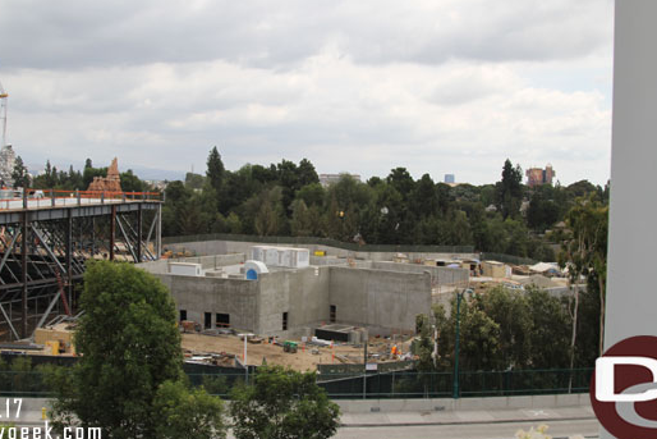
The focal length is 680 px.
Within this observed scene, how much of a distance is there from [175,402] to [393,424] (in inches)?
472

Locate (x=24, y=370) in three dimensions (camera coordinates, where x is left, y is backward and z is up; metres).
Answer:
(12.80, -28.80, -6.36)

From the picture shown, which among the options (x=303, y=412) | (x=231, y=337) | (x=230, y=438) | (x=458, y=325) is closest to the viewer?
(x=303, y=412)

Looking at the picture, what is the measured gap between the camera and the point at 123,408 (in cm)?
2104

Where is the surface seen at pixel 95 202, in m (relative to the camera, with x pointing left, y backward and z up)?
(18.39, -53.65, 1.31)

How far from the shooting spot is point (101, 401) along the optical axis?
825 inches

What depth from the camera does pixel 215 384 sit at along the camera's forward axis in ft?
91.5

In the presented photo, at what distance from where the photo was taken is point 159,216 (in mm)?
64492

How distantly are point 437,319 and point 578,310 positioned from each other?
892cm

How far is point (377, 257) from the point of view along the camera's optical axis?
225 ft

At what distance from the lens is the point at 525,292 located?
1520 inches

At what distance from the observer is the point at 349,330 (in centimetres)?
4537

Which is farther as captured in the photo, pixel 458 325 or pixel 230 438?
pixel 458 325

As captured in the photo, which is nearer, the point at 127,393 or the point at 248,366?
the point at 127,393

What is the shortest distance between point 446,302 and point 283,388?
2680 cm

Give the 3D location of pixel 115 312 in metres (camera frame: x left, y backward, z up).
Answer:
(6.76, -21.70, -2.96)

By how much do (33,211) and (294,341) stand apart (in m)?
19.9

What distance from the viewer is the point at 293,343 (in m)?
39.8

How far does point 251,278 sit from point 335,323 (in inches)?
319

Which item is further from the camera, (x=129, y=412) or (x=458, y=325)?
(x=458, y=325)

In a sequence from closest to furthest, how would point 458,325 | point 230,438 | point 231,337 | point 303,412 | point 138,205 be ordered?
point 303,412, point 230,438, point 458,325, point 231,337, point 138,205

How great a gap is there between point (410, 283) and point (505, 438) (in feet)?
66.2

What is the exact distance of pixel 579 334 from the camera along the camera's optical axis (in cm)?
3719
